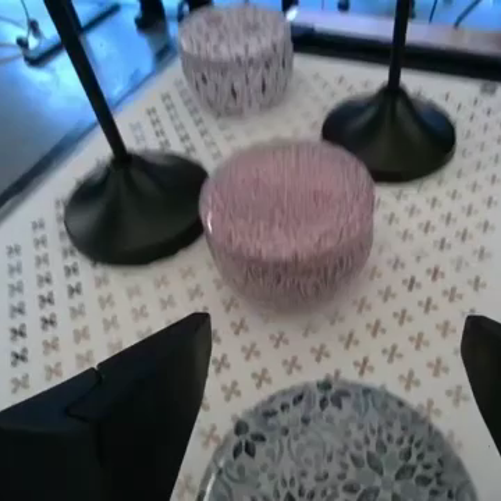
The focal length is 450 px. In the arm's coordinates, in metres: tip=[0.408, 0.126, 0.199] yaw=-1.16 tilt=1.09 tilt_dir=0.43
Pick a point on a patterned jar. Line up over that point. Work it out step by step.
Patterned jar: pixel (330, 446)
Where the gripper would land: (330, 420)
Gap right in the picture: about -0.002 m
Gap up in the picture: about -0.021 m
Picture right, in the arm's axes = (cos(yaw), sin(yaw)) = (cos(-1.16), sin(-1.16)) = (0.399, -0.917)
Picture up, in the arm's axes = (-sin(yaw), cos(yaw)) = (0.917, 0.399)
Move = gap right * picture right + gap up * picture up = -0.002 * (0.399, -0.917) + (-0.021) * (0.917, 0.399) = (-0.020, -0.007) m
Goal = tip + move = (0.408, 0.126) + (-0.020, -0.007) = (0.388, 0.119) m
Distance to move = sqrt((-0.020)^2 + (-0.007)^2) = 0.021 m
Already lined up (within 0.02 m)? 0.021 >= 0.02, so no
